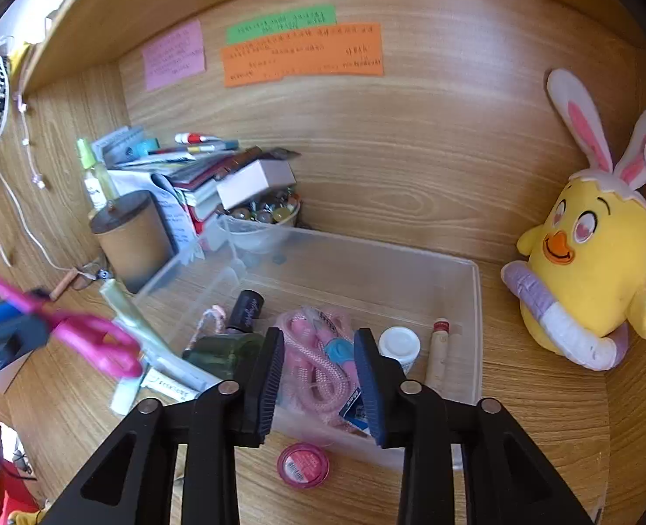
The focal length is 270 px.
Prompt: Camera-to-spot at (392,255) range? In cm, please.
Response: 22.5

Prompt: Camera-to-spot at (279,231) range? In cm, please.
Response: 25.6

Prompt: Camera-to-spot at (260,141) range? In cm, please.
Response: 33.5

Prompt: Camera-to-spot at (254,427) range? In cm, please.
Response: 6.3

